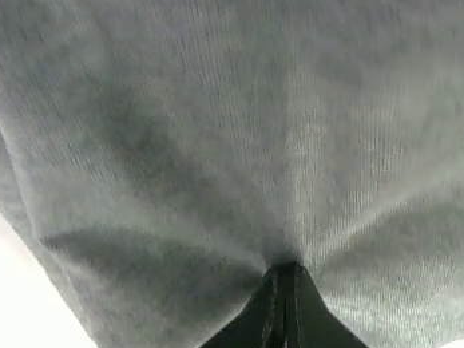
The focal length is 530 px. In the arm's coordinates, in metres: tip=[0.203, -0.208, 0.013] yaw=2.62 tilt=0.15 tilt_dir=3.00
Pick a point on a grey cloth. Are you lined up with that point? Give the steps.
Grey cloth: pixel (433, 98)
Spot straight below the gripper: (285, 280)
Gap right in the image ≈ 0.033 m
Gap up in the image ≈ 0.056 m
Image right, in the arm's axes = (cos(yaw), sin(yaw)) = (cos(2.62), sin(2.62)) = (-0.867, 0.498)
Image up, in the arm's axes = (-sin(yaw), cos(yaw)) = (-0.498, -0.867)
Move = gap right × image right + gap up × image up = 0.033 × (-0.867, 0.498) + 0.056 × (-0.498, -0.867) = (-0.056, -0.032) m
Target = tip + move = (0.203, -0.208) + (-0.056, -0.032) = (0.147, -0.240) m
Distance to move = √((-0.056)² + (-0.032)²) = 0.064 m
Lined up (within 0.02 m)? 0.064 ≥ 0.02, so no
